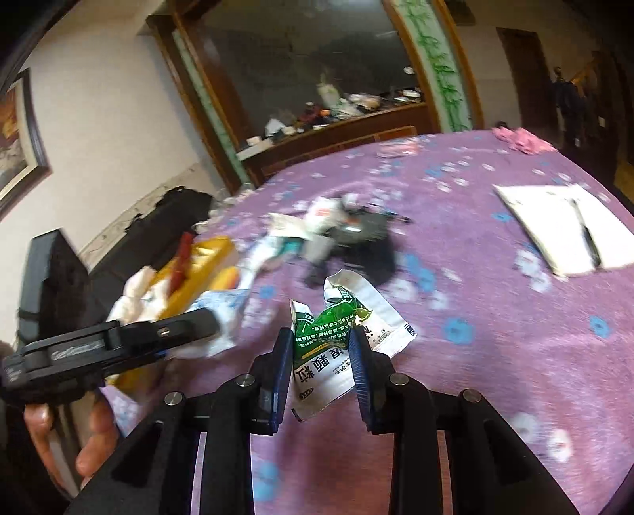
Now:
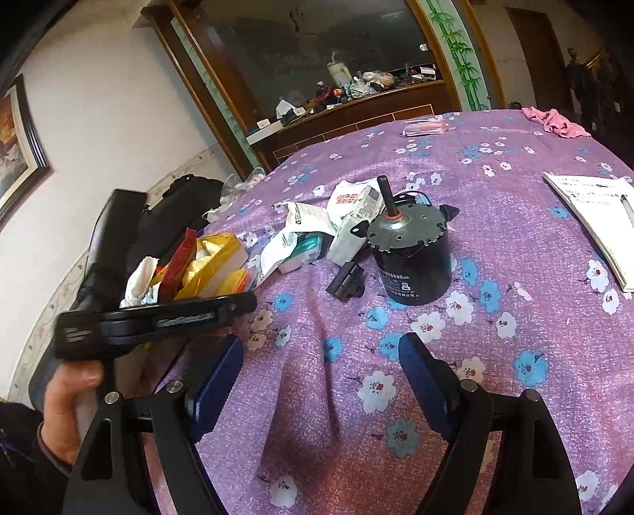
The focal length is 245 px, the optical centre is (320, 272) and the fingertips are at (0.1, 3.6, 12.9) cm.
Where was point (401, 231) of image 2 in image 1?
[356, 232]
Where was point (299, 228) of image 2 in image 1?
[283, 233]
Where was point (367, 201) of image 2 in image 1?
[337, 212]
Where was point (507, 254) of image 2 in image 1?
[445, 250]
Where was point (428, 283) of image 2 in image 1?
[375, 272]
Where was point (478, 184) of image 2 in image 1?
[432, 197]
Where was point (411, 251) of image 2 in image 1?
[358, 247]
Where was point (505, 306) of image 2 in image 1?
[438, 287]
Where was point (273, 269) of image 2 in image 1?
[259, 267]
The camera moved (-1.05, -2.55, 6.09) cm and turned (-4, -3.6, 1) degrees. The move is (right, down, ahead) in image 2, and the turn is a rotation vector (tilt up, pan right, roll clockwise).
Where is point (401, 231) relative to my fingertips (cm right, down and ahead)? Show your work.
Match in image 1: (356, 232)
Lens distortion: too large to triangulate
Depth by eye ≈ 15.6 cm
Right of the camera ≈ 5.4 cm
Down from the camera ≈ -2.7 cm
From the fingertips = (right, down, depth) - fingertips = (5.4, -2.7, 15.6) - (0.1, 3.6, 12.9) = (5.3, -6.3, 2.7) cm
Between the fingers? no
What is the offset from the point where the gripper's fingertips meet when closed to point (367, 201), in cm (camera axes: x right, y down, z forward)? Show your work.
Match in image 1: (337, 212)
Lens distortion: too large to triangulate
Depth by eye ≈ 22.0 cm
Right of the camera ≈ 4.4 cm
Down from the camera ≈ -6.7 cm
From the fingertips = (right, down, depth) - fingertips = (4.4, -6.7, 22.0) - (0.1, 3.6, 12.9) = (4.3, -10.3, 9.1) cm
Between the fingers? no
